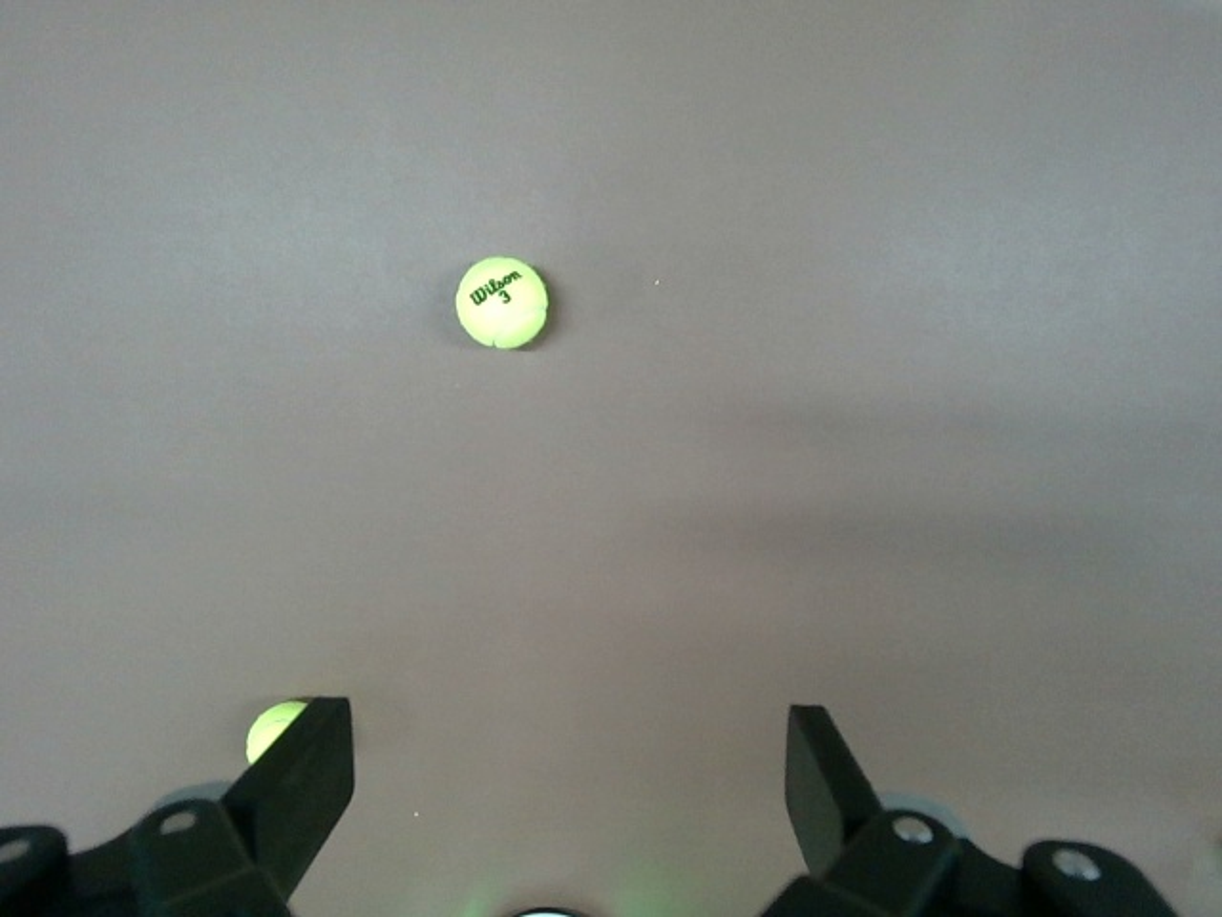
what depth is the ball near (503, 295) at
No need to be exact. -> About 54 centimetres
Can I get the width of the ball near (503, 295)? No need to be exact. -> About 7 centimetres
